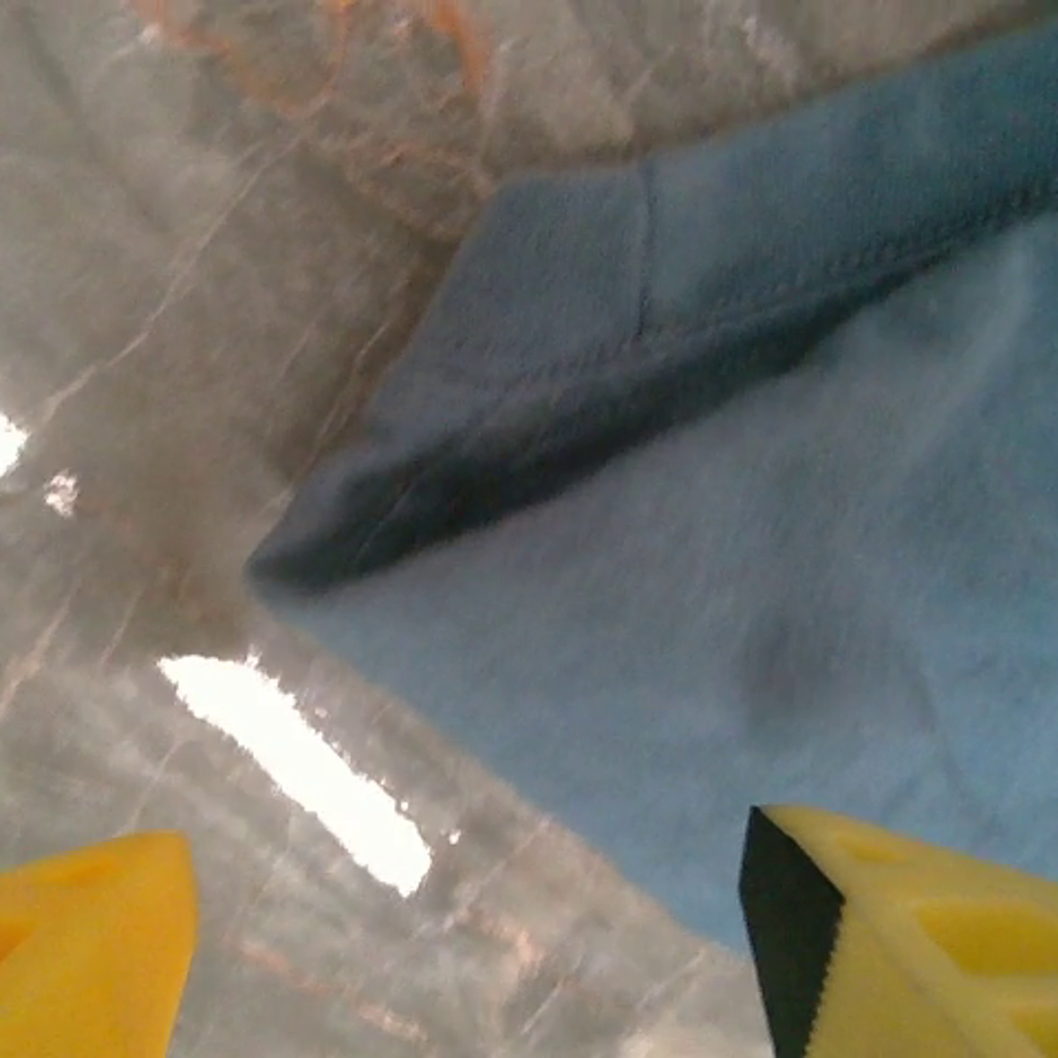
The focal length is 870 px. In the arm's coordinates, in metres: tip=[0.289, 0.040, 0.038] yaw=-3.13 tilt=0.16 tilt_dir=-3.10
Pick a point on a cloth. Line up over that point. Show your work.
Cloth: pixel (752, 483)
Where the gripper would land: (446, 757)
Error right in the picture: about 0.037 m
Error up in the picture: about 0.033 m
Picture right, in the arm's axes = (cos(yaw), sin(yaw)) = (cos(-3.13), sin(-3.13)) = (-1.000, -0.012)
Picture up, in the arm's axes = (-sin(yaw), cos(yaw)) = (0.012, -1.000)
Move = error right * picture right + error up * picture up = 0.037 * (-1.000, -0.012) + 0.033 * (0.012, -1.000) = (-0.037, -0.033) m
Target = tip + move = (0.289, 0.040) + (-0.037, -0.033) = (0.252, 0.007) m
Distance to move = sqrt((-0.037)^2 + (-0.033)^2) = 0.050 m
Lined up already (within 0.02 m)? 0.050 >= 0.02, so no
